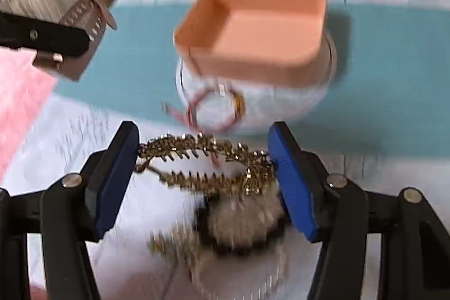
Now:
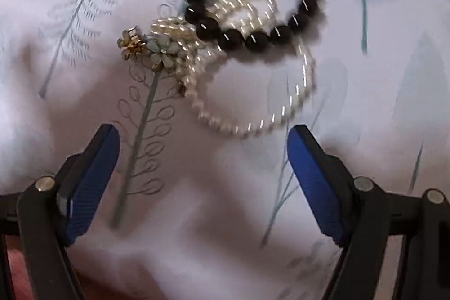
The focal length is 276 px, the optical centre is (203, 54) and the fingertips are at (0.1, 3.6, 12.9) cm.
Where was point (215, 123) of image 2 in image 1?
[212, 297]
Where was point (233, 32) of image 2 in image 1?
[224, 245]
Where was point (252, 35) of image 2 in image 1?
[237, 247]
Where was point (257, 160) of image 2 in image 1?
out of view
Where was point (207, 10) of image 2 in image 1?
[208, 227]
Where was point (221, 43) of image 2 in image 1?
[216, 250]
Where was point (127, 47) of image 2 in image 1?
[153, 244]
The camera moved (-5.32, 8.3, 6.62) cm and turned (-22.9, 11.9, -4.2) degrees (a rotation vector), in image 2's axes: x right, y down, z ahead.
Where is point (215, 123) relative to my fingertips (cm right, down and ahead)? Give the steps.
In image 1: (212, 297)
Lens distortion: noticeable, but triangulation still works here
Without the rotation = (212, 297) rotated by (22.9, -11.9, 4.2) degrees = (147, 147)
Parallax in x = 147 - 215 = -68 px
Pixels from centre = 147 - 203 = -56 px
Depth = (focal length * move right - pixels from centre * move ahead) / parallax = (276 * (-5.32) - (-56) * 6.62) / (-68) = (-1468.32 - (-370.72)) / (-68) = -1097.6 / (-68) = 16.1 cm
Right of the camera = (x - centre x) * depth / focal length = (215 - 203) * 16.1 / 276 = 0.7 cm
Down from the camera = (y - centre y) * depth / focal length = (123 - 54) * 16.1 / 276 = 4.0 cm
From the fingertips = (right, down, depth) - fingertips = (0.7, 4.0, 16.1) - (0.1, 3.6, 12.9) = (0.6, 0.4, 3.2) cm
If I closed now, would that point be between the fingertips? no
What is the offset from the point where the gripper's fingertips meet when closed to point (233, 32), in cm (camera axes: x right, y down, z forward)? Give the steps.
In image 1: (224, 245)
Lens distortion: too large to triangulate
Depth: about 16.3 cm
Right of the camera = (x - centre x) * depth / focal length = (233 - 203) * 16.3 / 276 = 1.8 cm
Down from the camera = (y - centre y) * depth / focal length = (32 - 54) * 16.3 / 276 = -1.3 cm
From the fingertips = (right, down, depth) - fingertips = (1.8, -1.3, 16.3) - (0.1, 3.6, 12.9) = (1.7, -4.9, 3.4) cm
If I closed now, would that point be between the fingertips? no
